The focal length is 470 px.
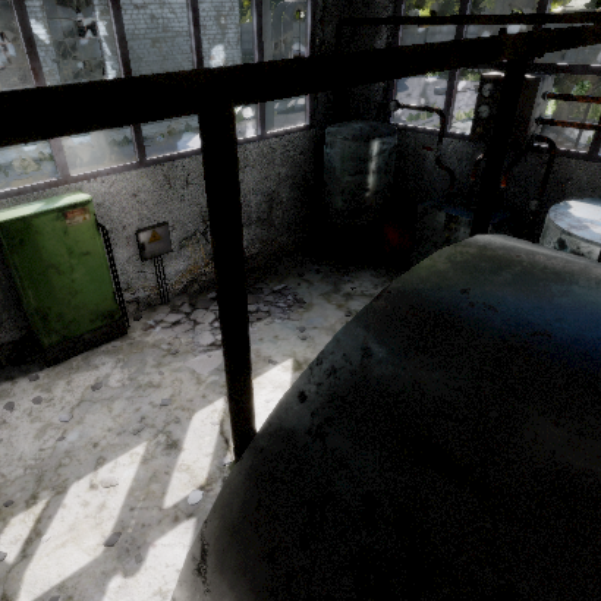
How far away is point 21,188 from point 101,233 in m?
1.39

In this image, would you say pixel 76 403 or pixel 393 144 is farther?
pixel 393 144

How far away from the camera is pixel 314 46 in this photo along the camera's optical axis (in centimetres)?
946

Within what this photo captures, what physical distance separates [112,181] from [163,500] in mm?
5013

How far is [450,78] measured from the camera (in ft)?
29.1

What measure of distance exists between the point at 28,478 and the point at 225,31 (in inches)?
1368

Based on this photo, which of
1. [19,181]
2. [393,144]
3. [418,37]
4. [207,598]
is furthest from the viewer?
[418,37]

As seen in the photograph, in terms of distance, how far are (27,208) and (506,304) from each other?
667cm

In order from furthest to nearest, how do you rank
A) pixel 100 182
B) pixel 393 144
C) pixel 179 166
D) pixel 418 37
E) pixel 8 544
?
1. pixel 418 37
2. pixel 393 144
3. pixel 179 166
4. pixel 100 182
5. pixel 8 544

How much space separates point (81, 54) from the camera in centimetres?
3219

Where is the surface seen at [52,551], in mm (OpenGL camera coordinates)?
(-2648, -2677, -4678)

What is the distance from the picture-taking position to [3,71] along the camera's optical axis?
120 ft

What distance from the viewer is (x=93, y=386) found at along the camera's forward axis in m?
6.89

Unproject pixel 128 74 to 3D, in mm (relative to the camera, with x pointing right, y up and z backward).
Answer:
(-2644, 3421, -7111)

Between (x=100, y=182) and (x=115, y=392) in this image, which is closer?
(x=115, y=392)

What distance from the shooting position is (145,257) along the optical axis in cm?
833

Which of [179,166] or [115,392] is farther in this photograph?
[179,166]

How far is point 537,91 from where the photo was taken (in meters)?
7.57

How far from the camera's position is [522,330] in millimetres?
1766

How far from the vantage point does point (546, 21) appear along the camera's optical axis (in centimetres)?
697

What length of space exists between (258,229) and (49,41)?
2423 centimetres

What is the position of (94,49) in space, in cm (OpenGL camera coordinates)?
(-1357, 1634, -3049)

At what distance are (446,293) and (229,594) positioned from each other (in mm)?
1424
